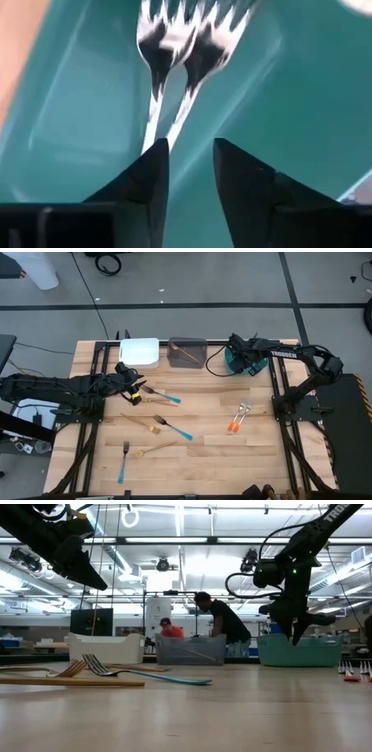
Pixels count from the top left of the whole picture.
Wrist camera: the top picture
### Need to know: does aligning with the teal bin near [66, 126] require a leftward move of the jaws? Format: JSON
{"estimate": true}

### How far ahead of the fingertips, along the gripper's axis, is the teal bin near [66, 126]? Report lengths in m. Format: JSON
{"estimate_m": 0.039}

